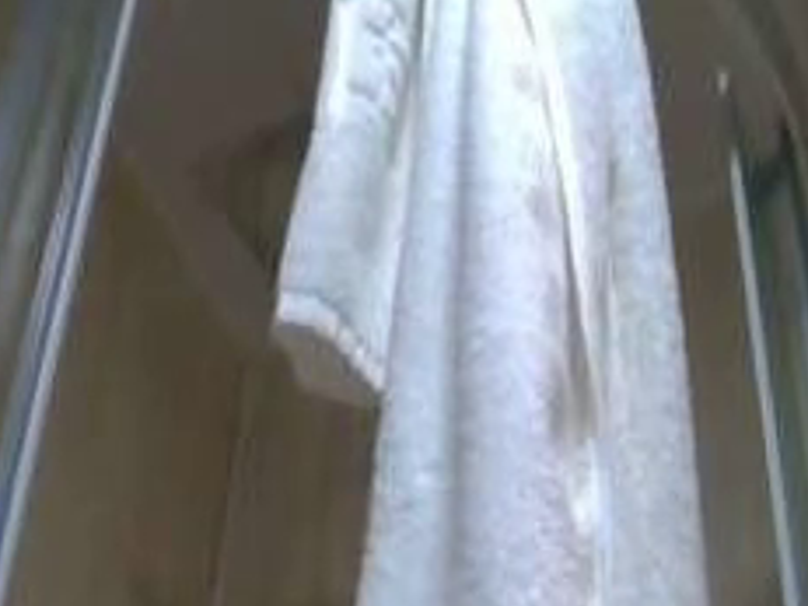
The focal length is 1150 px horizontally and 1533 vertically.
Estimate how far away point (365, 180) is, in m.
0.713
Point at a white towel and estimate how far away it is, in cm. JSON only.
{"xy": [480, 274], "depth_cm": 49.6}
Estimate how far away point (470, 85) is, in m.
0.588
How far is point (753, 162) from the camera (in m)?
1.009
